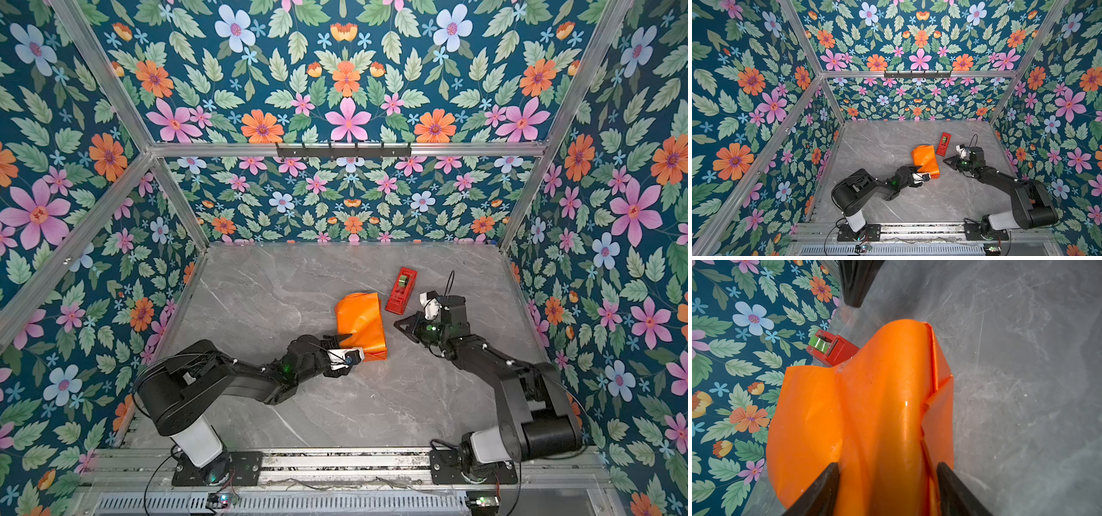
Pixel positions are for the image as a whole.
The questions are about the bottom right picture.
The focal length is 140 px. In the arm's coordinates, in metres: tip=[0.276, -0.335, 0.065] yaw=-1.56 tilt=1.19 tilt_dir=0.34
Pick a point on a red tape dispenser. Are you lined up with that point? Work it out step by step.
Red tape dispenser: pixel (832, 350)
Where the gripper would land if lowered vertically: (887, 472)
Offset right in the image ≈ -0.100 m
Offset up in the image ≈ 0.169 m
Image right, in the arm's axes = (cos(yaw), sin(yaw)) = (cos(-1.56), sin(-1.56)) = (0.011, -1.000)
Image up, in the arm's axes = (-sin(yaw), cos(yaw)) = (1.000, 0.011)
Move = offset right * image right + offset up * image up = -0.100 * (0.011, -1.000) + 0.169 * (1.000, 0.011) = (0.168, 0.102) m
Target = tip + move = (0.276, -0.335) + (0.168, 0.102) = (0.444, -0.233) m
Length of the move = sqrt(0.168^2 + 0.102^2) = 0.197 m
Lined up (within 0.02 m)? 0.197 >= 0.02, so no
